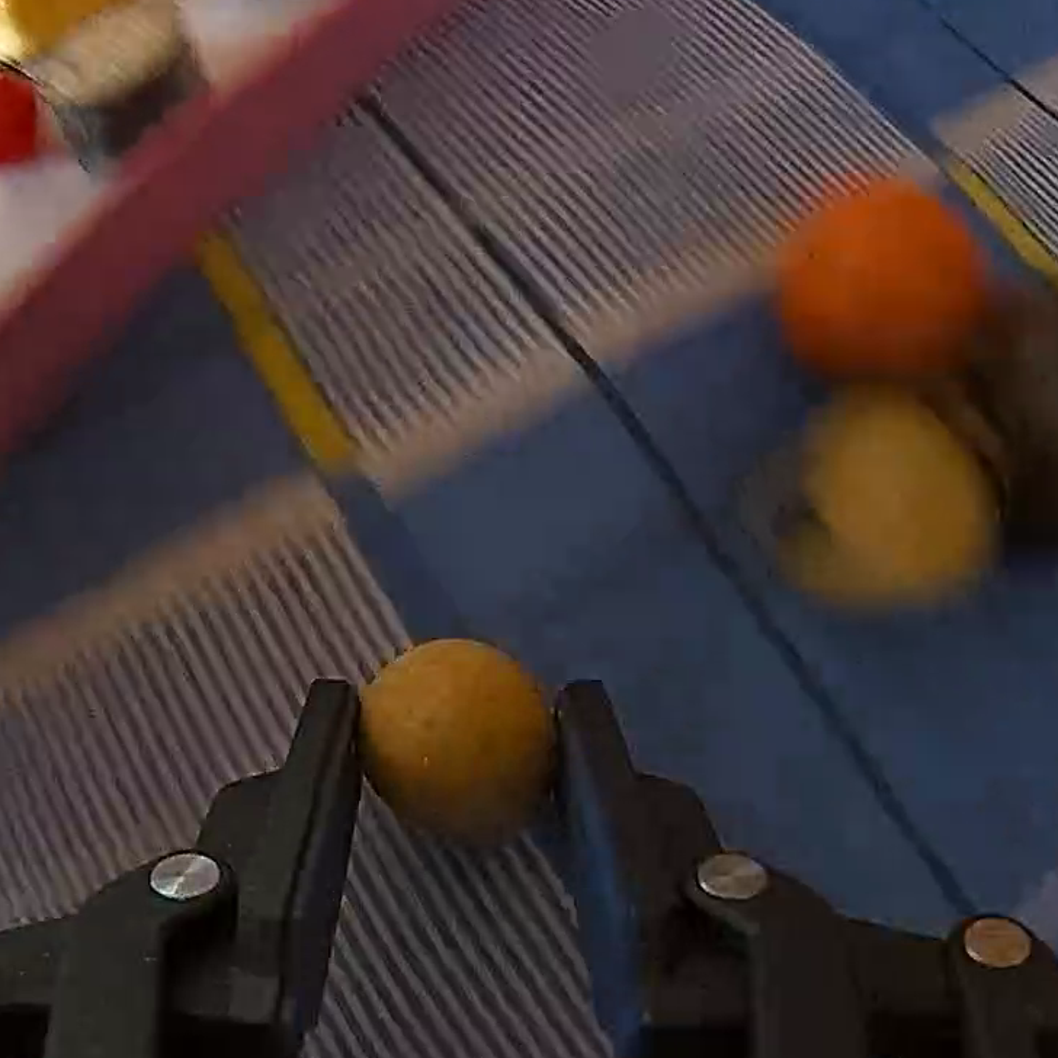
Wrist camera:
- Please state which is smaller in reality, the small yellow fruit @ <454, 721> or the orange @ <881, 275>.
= small yellow fruit
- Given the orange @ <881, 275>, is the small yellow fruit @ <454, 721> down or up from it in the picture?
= down
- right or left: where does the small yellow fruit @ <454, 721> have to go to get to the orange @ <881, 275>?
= right
